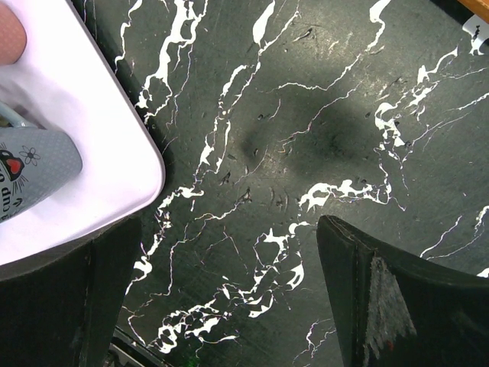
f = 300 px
- Along the approach direction, how far must the gripper still advance to reach the blue-grey cup, in mm? Roughly is fine. Spell it out.
- Seventy-seven millimetres.
- If the gripper were to line up with the blue-grey cup, would it shift left or right?
- Left.
